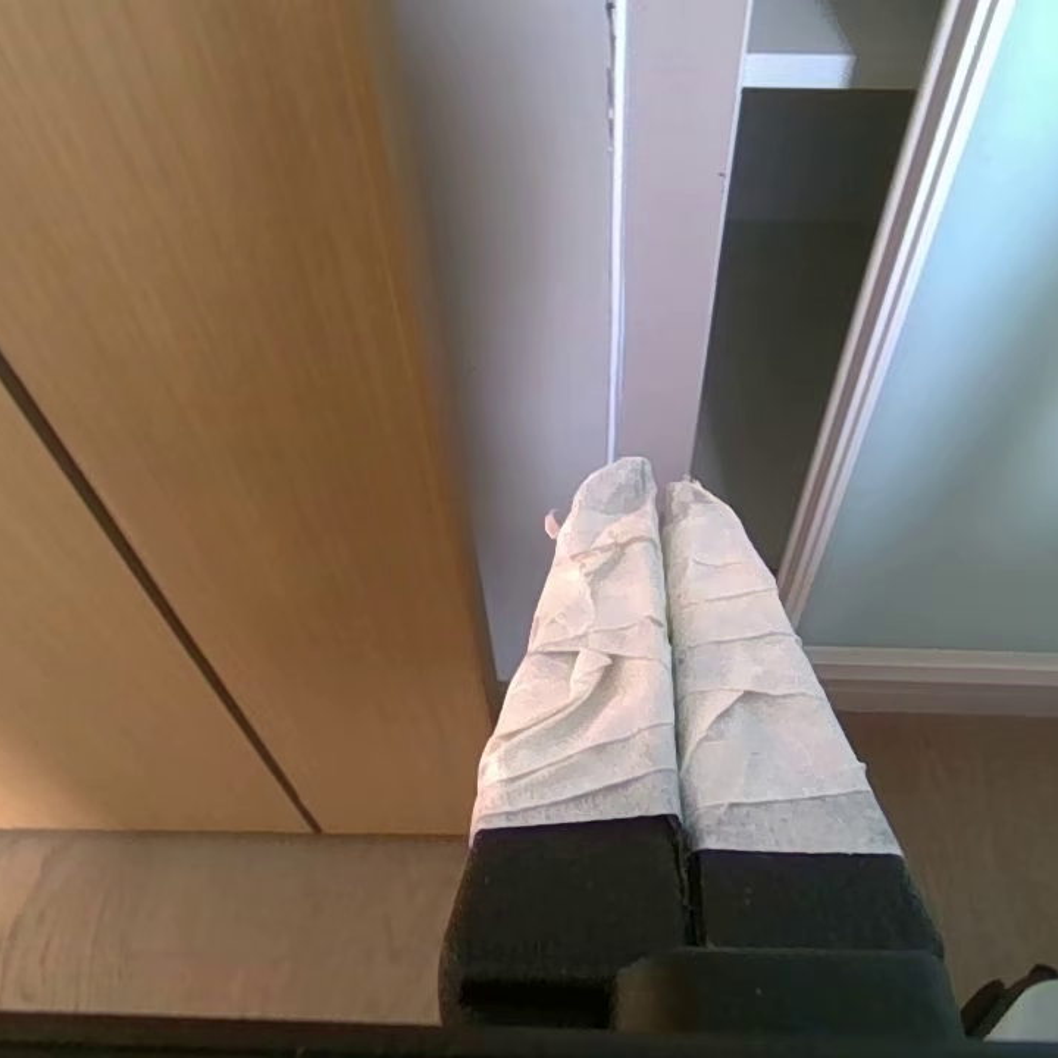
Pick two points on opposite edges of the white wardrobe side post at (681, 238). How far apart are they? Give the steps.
True size ≈ 4.7 cm
Opposite edges: (620, 233), (720, 242)
Apparent size = sqrt((720 - 620)^2 + (242 - 233)^2) = 100 px
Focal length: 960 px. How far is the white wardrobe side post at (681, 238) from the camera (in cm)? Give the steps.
Depth = focal length * true size / apparent size = 960 * 4.7 / 100 = 45.1 cm
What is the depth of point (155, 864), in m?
0.76
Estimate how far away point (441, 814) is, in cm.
71.4
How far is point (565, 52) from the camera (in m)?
0.36
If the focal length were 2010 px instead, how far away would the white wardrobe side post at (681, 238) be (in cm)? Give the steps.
Depth = focal length * true size / apparent size = 2010 * 4.7 / 100 = 94.5 cm
